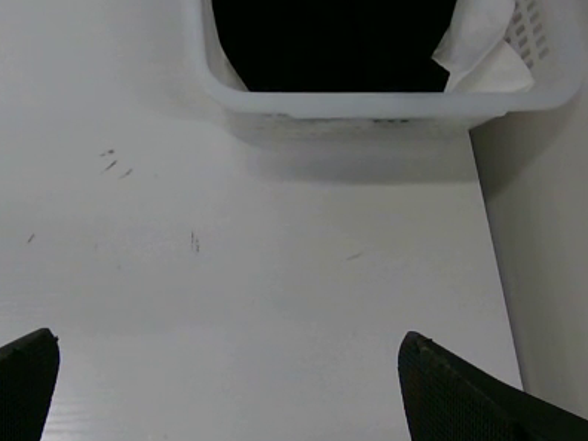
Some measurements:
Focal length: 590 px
(1) Tell me the along-axis distance from the gripper's tips to the white basket @ 544,34.
Solution: The white basket @ 544,34 is 0.324 m ahead.
(2) How far do I shift left or right to line up with the white basket @ 544,34?
Solution: My estimate is 0.220 m to the right.
